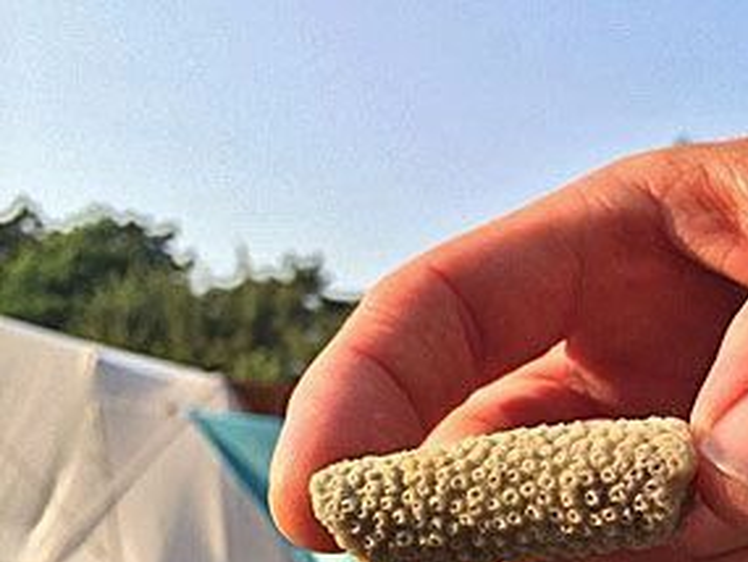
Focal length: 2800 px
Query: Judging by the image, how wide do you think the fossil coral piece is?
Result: 2 cm
